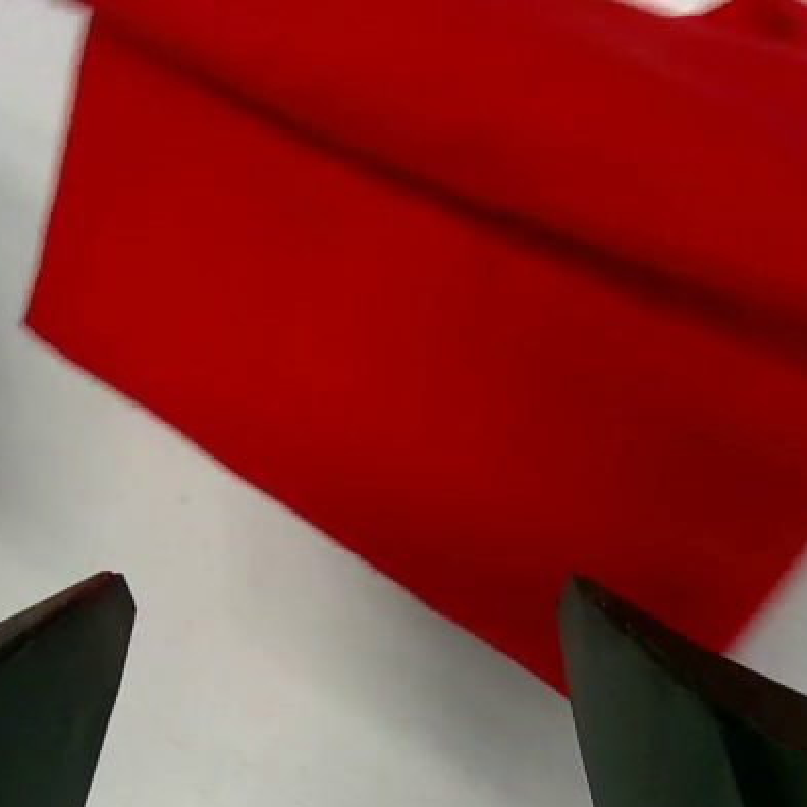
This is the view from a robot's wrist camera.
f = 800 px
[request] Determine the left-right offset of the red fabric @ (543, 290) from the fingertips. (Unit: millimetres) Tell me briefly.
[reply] Best guess: 51 mm to the right.
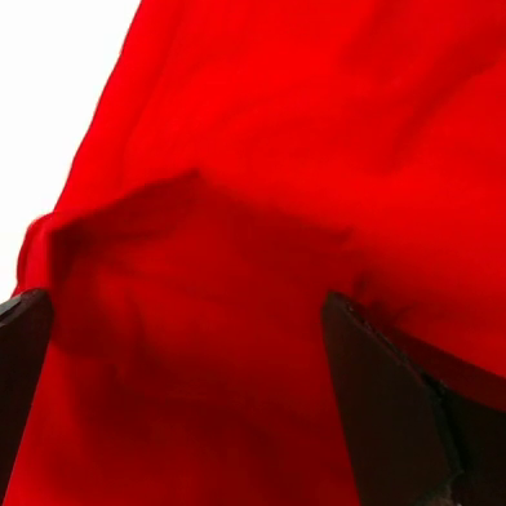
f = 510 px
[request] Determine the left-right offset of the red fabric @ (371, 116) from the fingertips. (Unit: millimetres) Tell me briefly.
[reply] Best guess: 62 mm to the right.
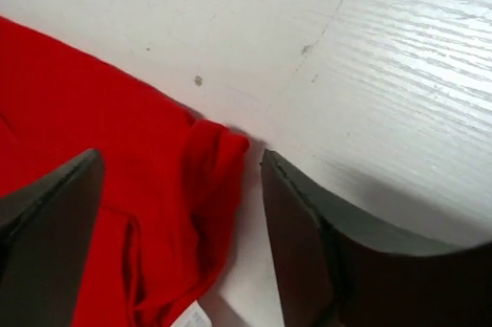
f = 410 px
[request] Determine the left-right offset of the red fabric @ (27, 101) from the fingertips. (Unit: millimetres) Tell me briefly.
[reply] Best guess: 169 mm to the left.
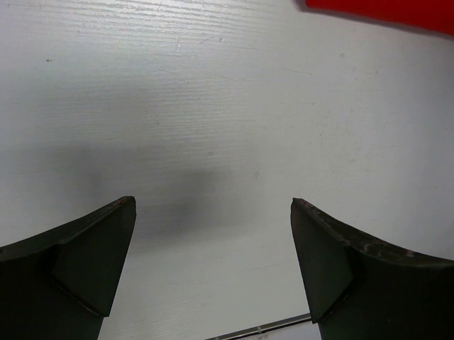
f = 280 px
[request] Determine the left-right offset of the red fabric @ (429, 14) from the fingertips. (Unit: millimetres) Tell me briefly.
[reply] Best guess: 174 mm to the right.
